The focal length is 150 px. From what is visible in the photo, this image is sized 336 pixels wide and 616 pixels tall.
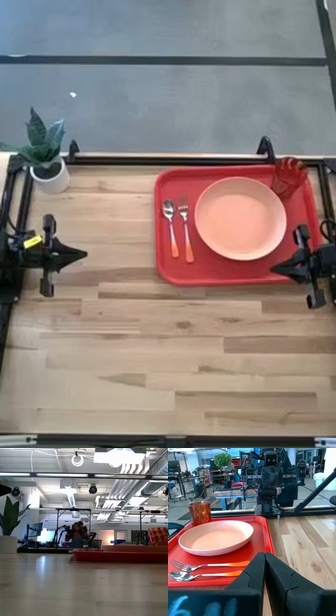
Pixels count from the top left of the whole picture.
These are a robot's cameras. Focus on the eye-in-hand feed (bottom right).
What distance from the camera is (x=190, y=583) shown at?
0.320m

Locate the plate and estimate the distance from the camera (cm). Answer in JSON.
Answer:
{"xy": [216, 535], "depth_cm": 57.8}

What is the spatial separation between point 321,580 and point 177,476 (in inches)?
212.57

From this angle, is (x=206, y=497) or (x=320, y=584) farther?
(x=206, y=497)

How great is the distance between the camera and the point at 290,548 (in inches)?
18.16

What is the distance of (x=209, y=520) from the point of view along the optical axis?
64.9cm

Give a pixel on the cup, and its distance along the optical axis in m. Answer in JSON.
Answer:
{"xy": [199, 511], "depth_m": 0.615}

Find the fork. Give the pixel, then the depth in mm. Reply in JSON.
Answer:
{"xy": [206, 565], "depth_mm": 404}

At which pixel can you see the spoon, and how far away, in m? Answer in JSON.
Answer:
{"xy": [199, 574], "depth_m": 0.376}

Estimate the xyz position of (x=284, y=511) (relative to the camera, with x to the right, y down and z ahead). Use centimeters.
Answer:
(15.6, -9.8, 73.3)

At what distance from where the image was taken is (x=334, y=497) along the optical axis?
2.104 m

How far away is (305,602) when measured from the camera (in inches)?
1.74

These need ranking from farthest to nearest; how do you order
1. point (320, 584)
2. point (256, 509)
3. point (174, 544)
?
point (256, 509) > point (174, 544) > point (320, 584)

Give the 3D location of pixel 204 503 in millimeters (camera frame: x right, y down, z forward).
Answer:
(-196, -119, 626)

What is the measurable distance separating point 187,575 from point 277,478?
39.9cm

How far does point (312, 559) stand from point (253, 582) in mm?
375

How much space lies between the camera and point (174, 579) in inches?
13.56

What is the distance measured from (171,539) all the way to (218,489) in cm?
142.3

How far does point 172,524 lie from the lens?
63.2 cm

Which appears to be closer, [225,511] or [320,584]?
[320,584]

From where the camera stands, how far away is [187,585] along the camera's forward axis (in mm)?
318
